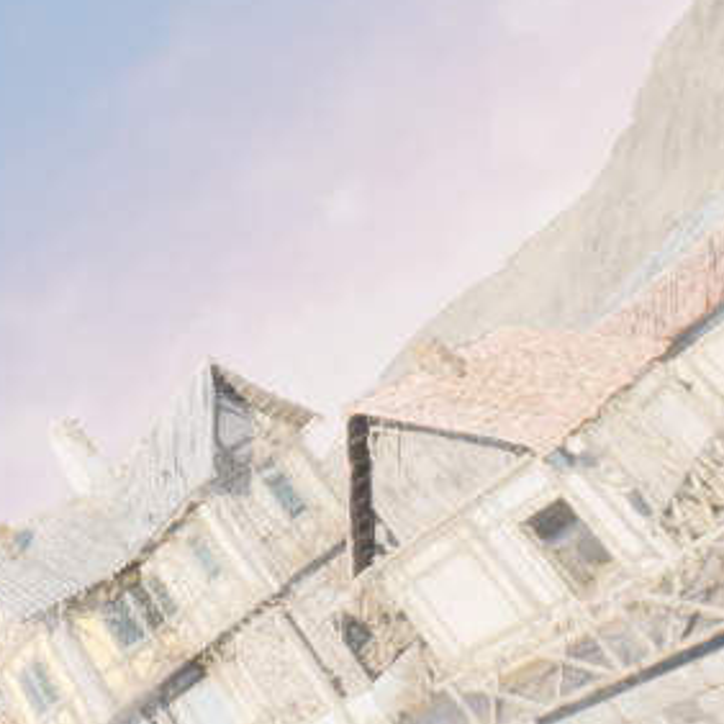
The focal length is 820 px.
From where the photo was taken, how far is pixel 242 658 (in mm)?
22935

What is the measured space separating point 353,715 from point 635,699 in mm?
9832

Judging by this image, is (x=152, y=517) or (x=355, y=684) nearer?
(x=355, y=684)

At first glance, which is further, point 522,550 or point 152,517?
point 152,517

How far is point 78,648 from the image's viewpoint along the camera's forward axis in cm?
2127

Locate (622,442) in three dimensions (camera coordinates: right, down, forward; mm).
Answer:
(4773, 1433, 17354)

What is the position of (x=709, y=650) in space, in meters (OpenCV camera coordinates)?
(4.32, 3.66, 12.27)

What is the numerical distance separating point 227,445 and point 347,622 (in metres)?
5.39

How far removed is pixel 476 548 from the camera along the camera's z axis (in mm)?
17975

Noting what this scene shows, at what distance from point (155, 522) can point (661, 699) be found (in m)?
13.7

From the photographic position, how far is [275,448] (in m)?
23.7

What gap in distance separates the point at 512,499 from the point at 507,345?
218 inches

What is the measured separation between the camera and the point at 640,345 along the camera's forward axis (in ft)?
70.9

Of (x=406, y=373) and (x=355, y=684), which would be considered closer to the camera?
(x=406, y=373)

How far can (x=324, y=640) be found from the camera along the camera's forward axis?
21132mm

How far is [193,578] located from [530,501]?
9910 mm

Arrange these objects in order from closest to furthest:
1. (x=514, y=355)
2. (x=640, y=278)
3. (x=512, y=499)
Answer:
1. (x=512, y=499)
2. (x=514, y=355)
3. (x=640, y=278)

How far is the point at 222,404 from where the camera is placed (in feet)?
76.9

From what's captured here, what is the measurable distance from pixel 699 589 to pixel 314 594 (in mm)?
9774

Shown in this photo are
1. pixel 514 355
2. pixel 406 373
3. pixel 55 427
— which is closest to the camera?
pixel 406 373

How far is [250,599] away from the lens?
21.4 metres

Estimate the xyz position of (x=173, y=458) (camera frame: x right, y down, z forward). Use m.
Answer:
(-5.43, 2.64, 22.80)

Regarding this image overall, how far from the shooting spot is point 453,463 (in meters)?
17.6
